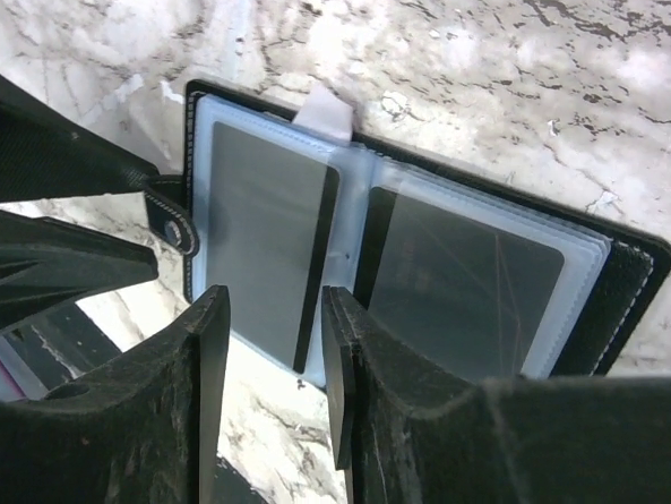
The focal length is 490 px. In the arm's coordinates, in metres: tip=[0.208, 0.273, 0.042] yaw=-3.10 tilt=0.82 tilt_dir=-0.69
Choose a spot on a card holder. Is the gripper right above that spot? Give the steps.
Card holder: at (613, 263)
Going straight down, the gripper lands at: (316, 272)
Gap right in the image ≈ 0.081 m
Gap up in the image ≈ 0.023 m
Image right, in the arm's axes = (cos(yaw), sin(yaw)) = (cos(-3.10), sin(-3.10)) = (-0.999, -0.042)
Image up, in the arm's axes = (-sin(yaw), cos(yaw)) = (0.042, -0.999)
Move = gap right × image right + gap up × image up = 0.081 × (-0.999, -0.042) + 0.023 × (0.042, -0.999) = (-0.080, -0.026) m
Goal = tip + move = (0.208, 0.273) + (-0.080, -0.026) = (0.128, 0.247) m
Length of the move = √((-0.080)² + (-0.026)²) = 0.084 m
Lined up (within 0.02 m)? 0.084 ≥ 0.02, so no
